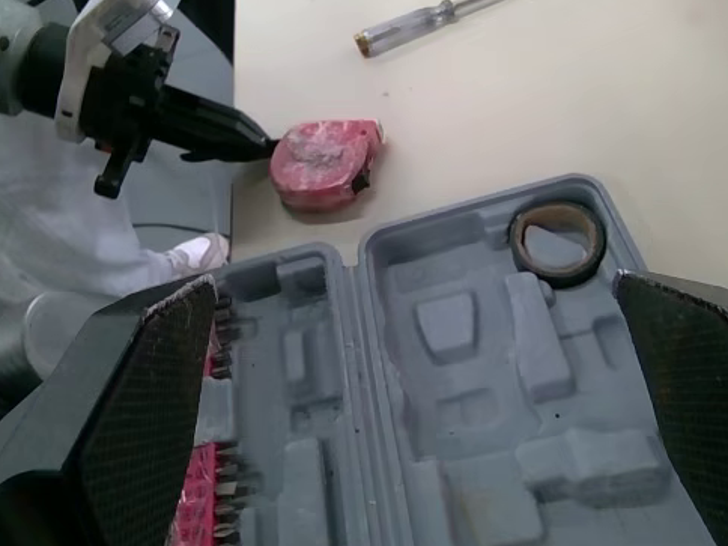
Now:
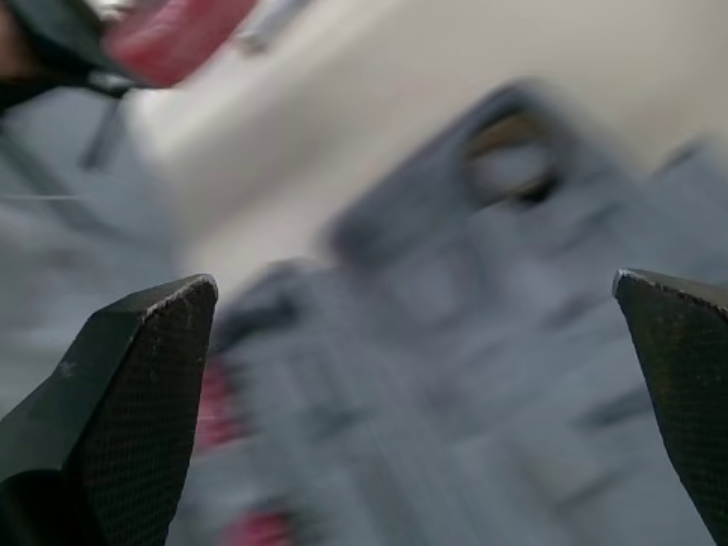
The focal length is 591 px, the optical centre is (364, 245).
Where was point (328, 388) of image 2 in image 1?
[325, 371]
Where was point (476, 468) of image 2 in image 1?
[429, 486]
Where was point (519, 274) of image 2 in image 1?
[528, 340]
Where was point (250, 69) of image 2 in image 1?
[358, 69]
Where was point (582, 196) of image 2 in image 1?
[608, 296]
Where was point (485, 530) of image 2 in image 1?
[417, 540]
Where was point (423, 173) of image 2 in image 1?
[478, 221]
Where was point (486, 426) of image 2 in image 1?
[450, 456]
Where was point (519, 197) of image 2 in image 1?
[553, 275]
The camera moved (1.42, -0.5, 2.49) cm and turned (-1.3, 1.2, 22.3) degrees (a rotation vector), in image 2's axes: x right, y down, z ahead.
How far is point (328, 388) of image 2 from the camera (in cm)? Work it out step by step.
Match in image 1: (325, 371)
Lens distortion: small
With the camera's turn undone = (325, 371) rotated by (1.3, -1.2, -22.3) degrees = (361, 365)
Disparity in x = 361 - 328 = 33 px
Pixels from centre = 361 - 364 = -3 px
Depth = (focal length * move right - pixels from centre * move ahead) / disparity = (591 * 1.42 - (-3) * 2.49) / 33 = (839.22 - (-7.47)) / 33 = 846.69 / 33 = 25.7 cm
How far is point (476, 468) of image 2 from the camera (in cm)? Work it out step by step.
Match in image 1: (429, 486)
Lens distortion: small
With the camera's turn undone = (429, 486) rotated by (1.3, -1.2, -22.3) degrees = (499, 430)
Disparity in y = 430 - 468 = -38 px
Pixels from centre = 430 - 245 = 185 px
Depth = (focal length * move down - pixels from centre * move ahead) / disparity = (591 * (-0.5) - 185 * 2.49) / (-38) = (-295.5 - 460.65) / (-38) = -756.15 / (-38) = 19.9 cm
